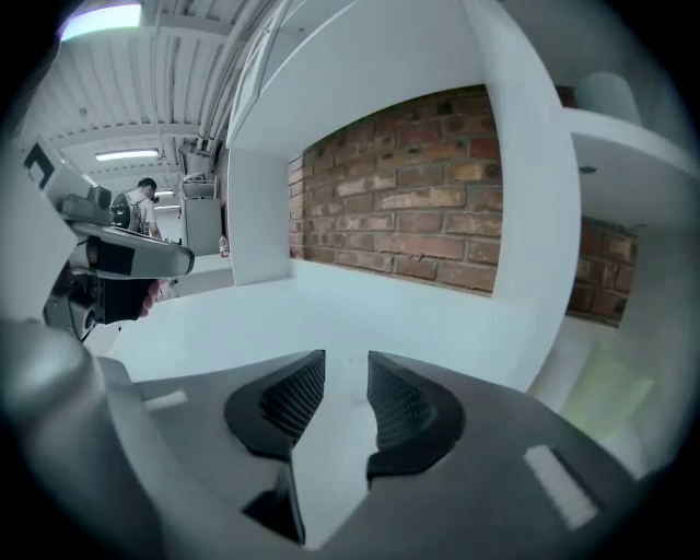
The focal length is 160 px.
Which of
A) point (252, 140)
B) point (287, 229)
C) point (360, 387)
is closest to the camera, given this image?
point (360, 387)

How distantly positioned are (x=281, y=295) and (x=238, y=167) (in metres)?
0.480

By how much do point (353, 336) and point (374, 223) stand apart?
12.76 inches

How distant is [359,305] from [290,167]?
29.06 inches

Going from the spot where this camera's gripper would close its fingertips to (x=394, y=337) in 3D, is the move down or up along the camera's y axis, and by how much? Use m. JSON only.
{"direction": "down", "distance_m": 0.061}

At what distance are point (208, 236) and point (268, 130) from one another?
2.234 metres

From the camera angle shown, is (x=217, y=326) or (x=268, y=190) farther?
(x=268, y=190)

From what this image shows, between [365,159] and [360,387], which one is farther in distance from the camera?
[365,159]

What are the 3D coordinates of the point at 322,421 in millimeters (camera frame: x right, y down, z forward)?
(-29, 150, 136)

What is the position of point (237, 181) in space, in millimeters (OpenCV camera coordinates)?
(-397, -332, 470)

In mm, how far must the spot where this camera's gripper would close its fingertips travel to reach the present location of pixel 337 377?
122

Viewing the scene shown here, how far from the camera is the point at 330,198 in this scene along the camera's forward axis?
567 millimetres

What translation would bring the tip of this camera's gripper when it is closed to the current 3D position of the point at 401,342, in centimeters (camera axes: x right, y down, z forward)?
(9.7, 6.6, 16.6)

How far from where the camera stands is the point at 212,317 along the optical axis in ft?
1.047

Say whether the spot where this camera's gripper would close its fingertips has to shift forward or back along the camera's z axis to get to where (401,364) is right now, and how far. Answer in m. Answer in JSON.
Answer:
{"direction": "back", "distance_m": 0.019}

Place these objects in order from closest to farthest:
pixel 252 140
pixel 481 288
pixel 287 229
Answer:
pixel 481 288 → pixel 252 140 → pixel 287 229

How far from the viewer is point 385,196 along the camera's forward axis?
430 mm

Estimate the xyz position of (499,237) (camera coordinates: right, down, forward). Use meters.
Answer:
(0.310, -0.078, 0.274)

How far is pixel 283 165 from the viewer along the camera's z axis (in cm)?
57.7

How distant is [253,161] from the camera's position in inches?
19.20

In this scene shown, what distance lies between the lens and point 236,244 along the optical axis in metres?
0.517

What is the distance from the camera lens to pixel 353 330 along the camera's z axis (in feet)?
1.018

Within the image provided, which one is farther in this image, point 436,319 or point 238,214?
point 238,214

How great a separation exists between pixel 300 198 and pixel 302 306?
0.520 metres

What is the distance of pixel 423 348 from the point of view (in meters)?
0.255

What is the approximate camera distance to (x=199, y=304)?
377 millimetres

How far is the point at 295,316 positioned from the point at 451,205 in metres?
0.435
